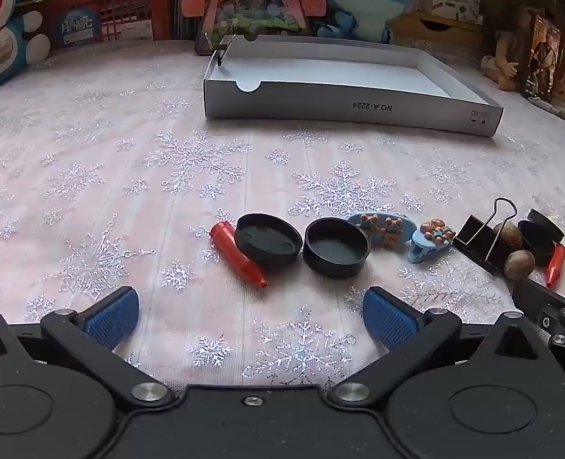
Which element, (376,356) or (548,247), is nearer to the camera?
(376,356)

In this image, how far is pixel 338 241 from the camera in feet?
0.580

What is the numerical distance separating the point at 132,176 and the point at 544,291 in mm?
254

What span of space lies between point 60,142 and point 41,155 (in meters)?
0.022

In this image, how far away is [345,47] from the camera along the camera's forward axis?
44.9 centimetres

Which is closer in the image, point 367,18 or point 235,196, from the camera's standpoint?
point 235,196

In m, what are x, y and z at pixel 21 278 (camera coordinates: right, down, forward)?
(-0.138, 0.029, 0.145)

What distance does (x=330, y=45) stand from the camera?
446 mm

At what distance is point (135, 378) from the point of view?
65 millimetres

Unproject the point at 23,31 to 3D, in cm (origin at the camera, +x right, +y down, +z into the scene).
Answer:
(-45.0, -34.6, 40.4)

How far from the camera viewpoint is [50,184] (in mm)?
205

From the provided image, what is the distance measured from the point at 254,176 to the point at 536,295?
0.604 feet

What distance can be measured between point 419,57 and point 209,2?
0.327m

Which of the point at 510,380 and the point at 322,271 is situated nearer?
the point at 510,380

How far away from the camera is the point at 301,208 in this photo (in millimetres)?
206

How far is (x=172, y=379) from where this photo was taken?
12.2cm

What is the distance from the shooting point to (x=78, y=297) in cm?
14.4

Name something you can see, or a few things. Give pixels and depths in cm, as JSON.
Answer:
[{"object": "red basket", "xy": [107, 16], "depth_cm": 47.3}, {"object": "shallow white box", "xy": [348, 106], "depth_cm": 28.4}, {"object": "black binder clip", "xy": [482, 236], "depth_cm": 18.1}, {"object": "red cone cap", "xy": [237, 254], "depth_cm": 16.3}]
